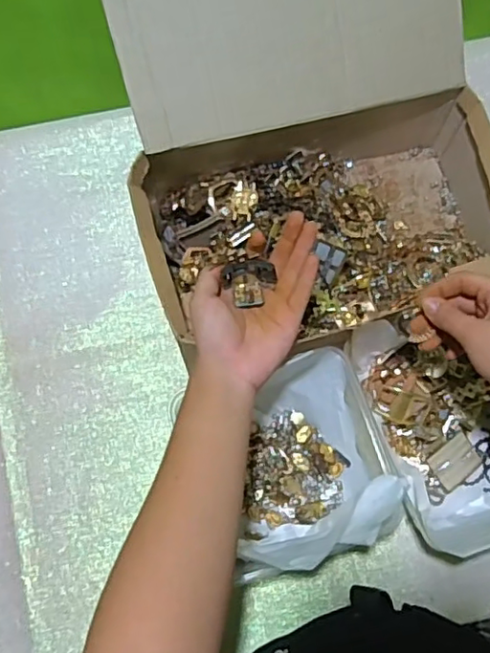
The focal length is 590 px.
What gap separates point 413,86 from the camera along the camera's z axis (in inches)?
21.69

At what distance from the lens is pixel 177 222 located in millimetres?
630

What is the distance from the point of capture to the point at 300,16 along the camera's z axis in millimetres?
526

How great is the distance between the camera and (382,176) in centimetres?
65.3

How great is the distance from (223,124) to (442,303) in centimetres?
26.5

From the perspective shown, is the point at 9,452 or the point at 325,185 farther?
the point at 325,185

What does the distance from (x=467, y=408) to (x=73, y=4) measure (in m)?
0.526

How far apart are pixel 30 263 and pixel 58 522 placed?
0.259 m

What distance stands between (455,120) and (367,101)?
0.110 metres

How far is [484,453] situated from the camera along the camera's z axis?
54.3 centimetres

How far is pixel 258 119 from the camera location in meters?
0.550

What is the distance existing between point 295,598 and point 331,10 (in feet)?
1.709

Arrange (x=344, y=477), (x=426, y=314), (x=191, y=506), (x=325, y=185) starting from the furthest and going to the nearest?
(x=325, y=185), (x=344, y=477), (x=426, y=314), (x=191, y=506)

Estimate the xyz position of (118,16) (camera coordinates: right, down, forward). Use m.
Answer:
(-0.106, -0.261, 0.506)

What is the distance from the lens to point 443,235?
0.609 metres

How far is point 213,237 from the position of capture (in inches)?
23.38

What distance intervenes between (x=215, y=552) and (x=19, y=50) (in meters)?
0.517

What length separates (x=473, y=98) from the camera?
1.842 ft

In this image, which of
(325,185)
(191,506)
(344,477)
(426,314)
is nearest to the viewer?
(191,506)

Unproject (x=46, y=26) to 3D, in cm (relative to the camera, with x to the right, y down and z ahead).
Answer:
(-18.8, -28.7, 57.9)

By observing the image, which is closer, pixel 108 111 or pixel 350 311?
pixel 350 311

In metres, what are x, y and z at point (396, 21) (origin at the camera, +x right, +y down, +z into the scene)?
(0.141, -0.282, 0.534)

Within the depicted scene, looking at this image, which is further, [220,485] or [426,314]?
[426,314]
